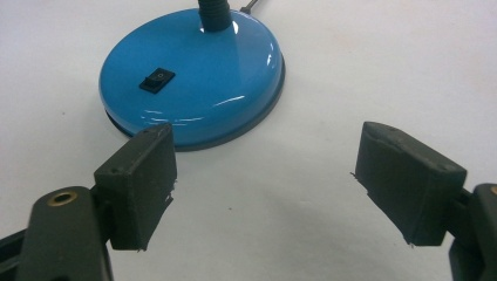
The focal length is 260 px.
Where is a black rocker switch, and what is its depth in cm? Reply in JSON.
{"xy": [157, 80], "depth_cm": 17.1}
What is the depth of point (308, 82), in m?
0.195
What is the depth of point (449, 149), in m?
0.154
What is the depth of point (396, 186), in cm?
8.1
